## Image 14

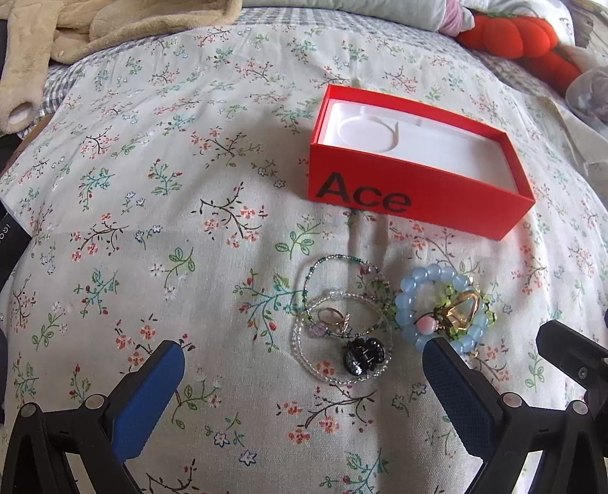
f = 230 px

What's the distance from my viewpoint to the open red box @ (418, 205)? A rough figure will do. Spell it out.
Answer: eight inches
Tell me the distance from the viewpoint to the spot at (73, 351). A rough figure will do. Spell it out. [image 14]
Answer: six inches
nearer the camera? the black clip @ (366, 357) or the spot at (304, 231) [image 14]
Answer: the black clip @ (366, 357)
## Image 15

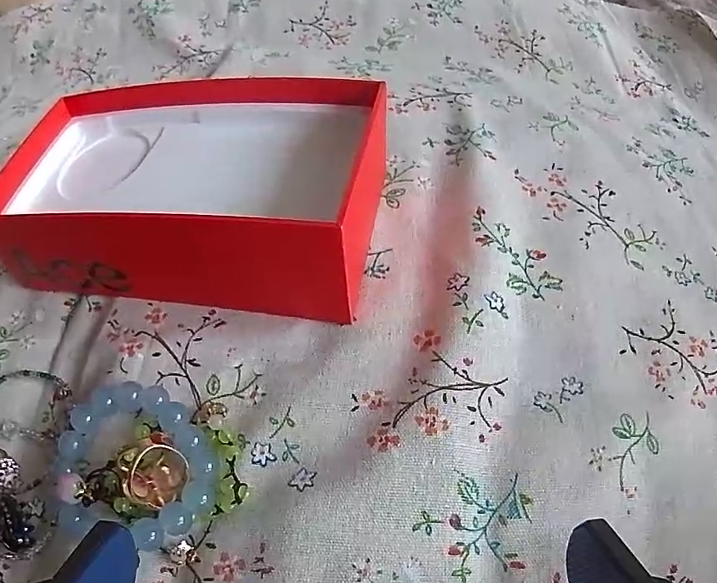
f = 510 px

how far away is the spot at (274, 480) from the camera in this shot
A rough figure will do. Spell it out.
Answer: seven inches
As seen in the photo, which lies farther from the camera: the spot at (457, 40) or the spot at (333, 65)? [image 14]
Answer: the spot at (457, 40)
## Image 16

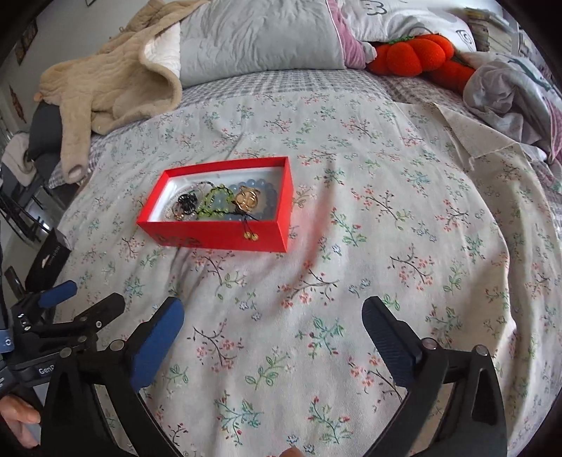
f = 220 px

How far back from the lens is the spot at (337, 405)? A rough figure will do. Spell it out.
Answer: five inches
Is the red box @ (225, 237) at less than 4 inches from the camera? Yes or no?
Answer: no
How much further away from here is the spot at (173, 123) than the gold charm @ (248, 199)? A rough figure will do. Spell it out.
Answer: nine inches
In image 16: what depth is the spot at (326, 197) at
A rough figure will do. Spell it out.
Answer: ten inches
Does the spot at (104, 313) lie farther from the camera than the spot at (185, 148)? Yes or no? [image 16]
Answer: no
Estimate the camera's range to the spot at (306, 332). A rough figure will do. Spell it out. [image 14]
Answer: seven inches
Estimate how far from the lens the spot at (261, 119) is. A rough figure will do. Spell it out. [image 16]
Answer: sixteen inches
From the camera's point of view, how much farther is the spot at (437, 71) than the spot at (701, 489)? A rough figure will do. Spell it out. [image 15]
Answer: eight inches
